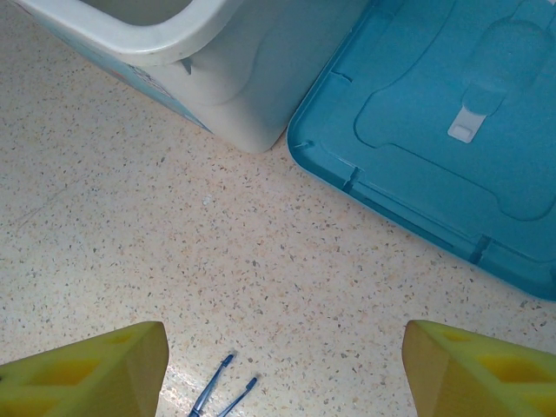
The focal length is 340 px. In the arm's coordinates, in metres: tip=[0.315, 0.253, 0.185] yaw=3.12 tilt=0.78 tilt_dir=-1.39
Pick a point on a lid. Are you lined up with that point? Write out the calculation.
Lid: pixel (434, 129)
Going straight down, the gripper lands at: (328, 324)
Error right in the picture ≈ 0.092 m
Error up in the picture ≈ 0.147 m
Picture right, in the arm's axes = (cos(yaw), sin(yaw)) = (cos(3.12), sin(3.12)) = (-1.000, 0.022)
Picture up, in the arm's axes = (-sin(yaw), cos(yaw)) = (-0.022, -1.000)
Move = error right × picture right + error up × picture up = 0.092 × (-1.000, 0.022) + 0.147 × (-0.022, -1.000) = (-0.095, -0.145) m
Goal = tip + move = (0.315, 0.253) + (-0.095, -0.145) = (0.220, 0.108) m
Length of the move = √((-0.095)² + (-0.145)²) = 0.173 m
Lined up (within 0.02 m)? 0.173 ≥ 0.02, so no
